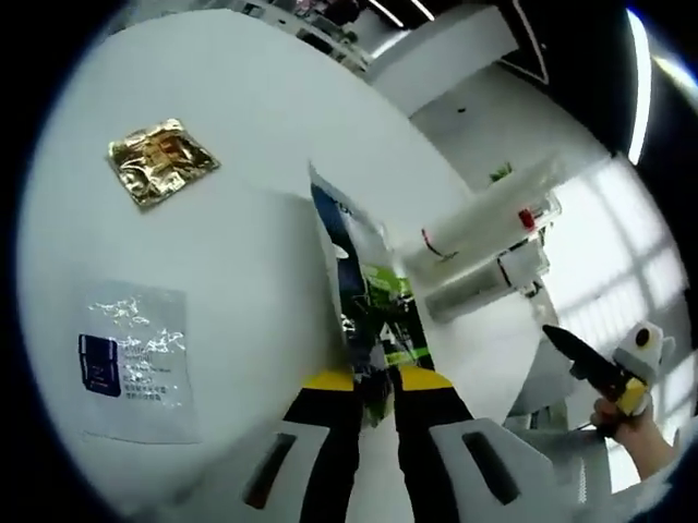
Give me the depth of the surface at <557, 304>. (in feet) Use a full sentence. The distance from the camera to the surface at <557, 304> comes out to 5.3 feet.
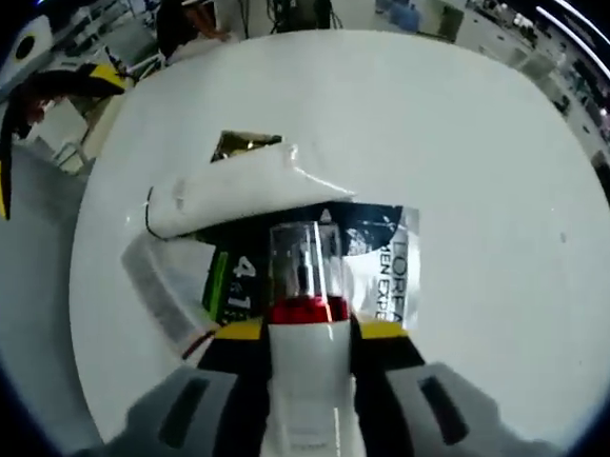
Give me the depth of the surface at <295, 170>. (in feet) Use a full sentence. The distance from the camera to the surface at <295, 170> comes out to 0.4 feet.
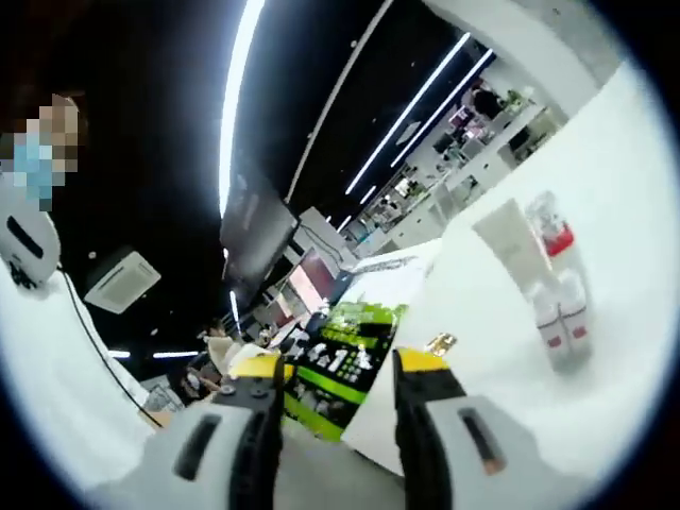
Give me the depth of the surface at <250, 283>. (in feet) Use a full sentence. The distance from the camera to the surface at <250, 283> comes out to 3.6 feet.
